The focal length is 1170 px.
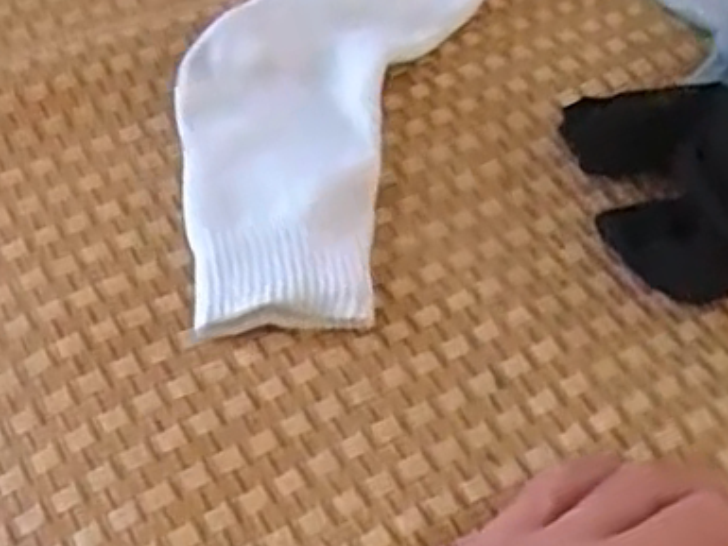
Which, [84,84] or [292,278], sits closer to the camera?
[292,278]

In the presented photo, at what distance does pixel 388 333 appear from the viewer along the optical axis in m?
0.471

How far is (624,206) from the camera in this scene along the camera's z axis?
0.512 metres

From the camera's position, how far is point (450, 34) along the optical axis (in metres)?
0.573

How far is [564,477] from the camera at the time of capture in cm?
40.0

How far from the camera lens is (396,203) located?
51.4 centimetres

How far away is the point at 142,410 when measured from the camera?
442 mm

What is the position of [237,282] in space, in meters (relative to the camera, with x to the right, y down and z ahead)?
(-0.051, 0.004, 0.465)

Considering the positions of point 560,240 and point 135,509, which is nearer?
point 135,509

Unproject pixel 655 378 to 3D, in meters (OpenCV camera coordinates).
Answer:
(0.112, 0.041, 0.459)

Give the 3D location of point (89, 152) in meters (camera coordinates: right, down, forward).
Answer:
(-0.124, -0.055, 0.520)

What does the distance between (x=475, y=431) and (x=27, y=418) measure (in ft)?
0.559

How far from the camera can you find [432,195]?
1.698 ft

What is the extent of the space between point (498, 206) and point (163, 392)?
16.9 cm

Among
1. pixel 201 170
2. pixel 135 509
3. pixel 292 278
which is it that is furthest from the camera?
pixel 201 170

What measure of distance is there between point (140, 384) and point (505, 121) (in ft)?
0.701

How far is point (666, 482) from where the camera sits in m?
0.383

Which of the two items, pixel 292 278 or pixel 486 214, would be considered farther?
pixel 486 214

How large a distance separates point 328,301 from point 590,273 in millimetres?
115

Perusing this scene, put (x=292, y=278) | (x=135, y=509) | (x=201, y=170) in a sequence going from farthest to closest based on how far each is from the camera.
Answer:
(x=201, y=170)
(x=292, y=278)
(x=135, y=509)

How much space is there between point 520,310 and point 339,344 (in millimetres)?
75

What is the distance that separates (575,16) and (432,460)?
0.874 ft

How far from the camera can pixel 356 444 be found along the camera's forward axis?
44.2 centimetres
